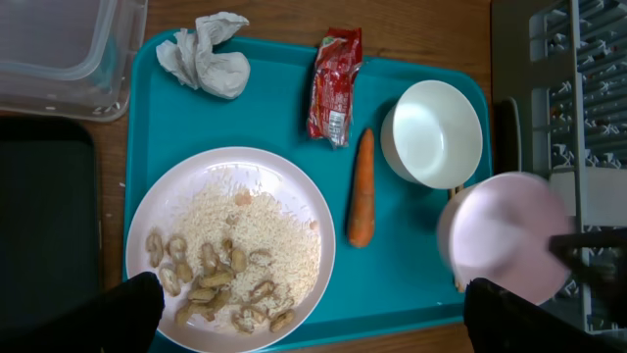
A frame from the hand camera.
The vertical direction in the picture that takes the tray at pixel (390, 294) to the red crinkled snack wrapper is up.
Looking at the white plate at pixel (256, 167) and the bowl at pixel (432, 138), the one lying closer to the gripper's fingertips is the white plate.
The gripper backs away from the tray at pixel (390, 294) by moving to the left.
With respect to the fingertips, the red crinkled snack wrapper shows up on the right side of the frame.
